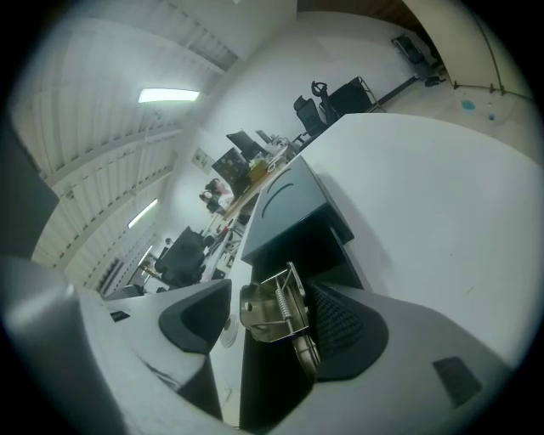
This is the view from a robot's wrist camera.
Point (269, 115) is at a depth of 99.3 inches.
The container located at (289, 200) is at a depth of 8.0 inches.
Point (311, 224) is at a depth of 5.5 inches.
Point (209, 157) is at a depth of 123.2 inches.
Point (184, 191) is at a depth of 148.2 inches.
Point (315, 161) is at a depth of 16.3 inches.
